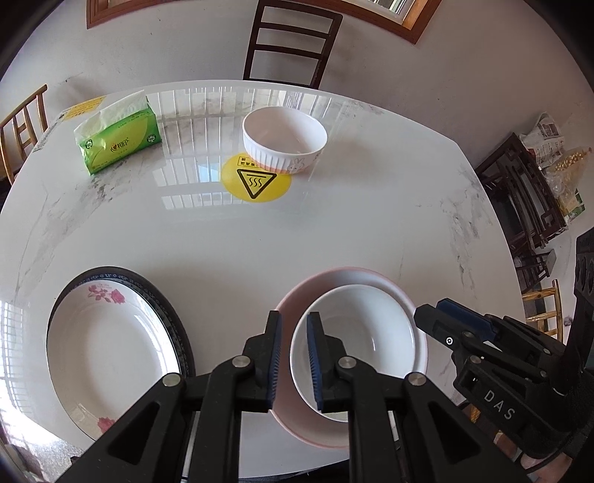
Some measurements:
Q: closer to camera: the surface at (x=484, y=282) or the surface at (x=130, y=259)? Tell me briefly.
A: The surface at (x=130, y=259) is nearer.
Q: closer to camera: the surface at (x=278, y=115) or the surface at (x=346, y=317)? Tell me briefly.
A: The surface at (x=346, y=317) is nearer.
Q: Looking at this photo, what's the depth of the surface at (x=229, y=217)? Tell me briefly.
A: Approximately 26.6cm.
Q: In this picture, how far from the camera is the surface at (x=221, y=226)? Tell me briefly.
A: 25.9cm, roughly.
Q: How far does the surface at (x=299, y=211) lie from the point of view of this shot? Tell me briefly.
A: It's about 29.3cm away.
